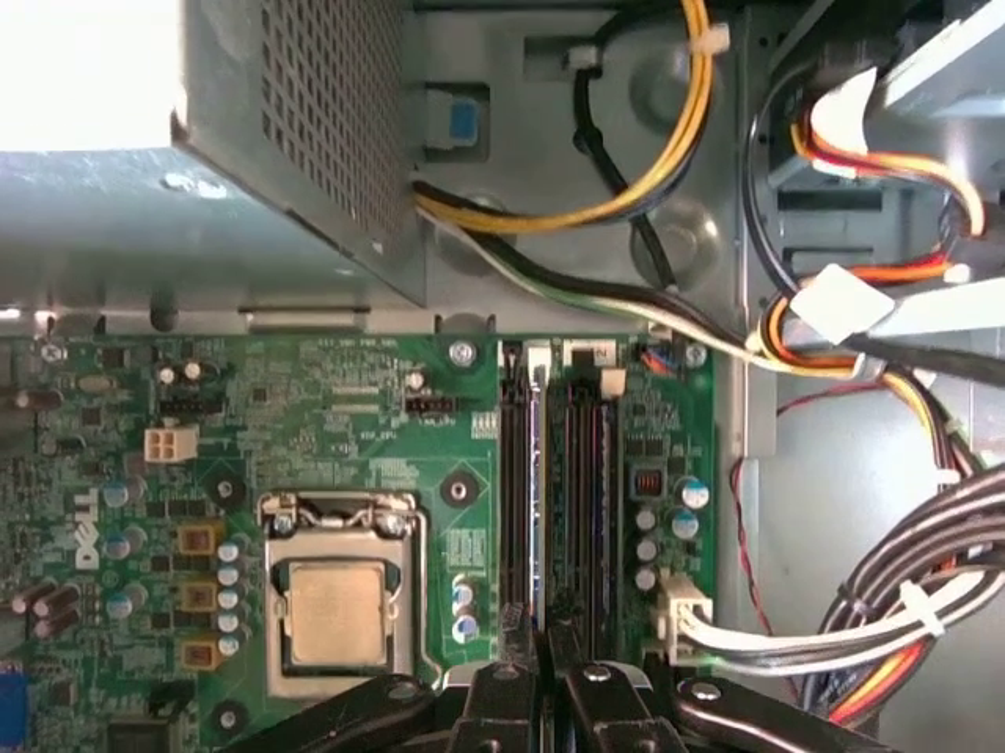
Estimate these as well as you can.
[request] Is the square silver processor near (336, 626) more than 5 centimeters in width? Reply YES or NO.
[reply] NO.
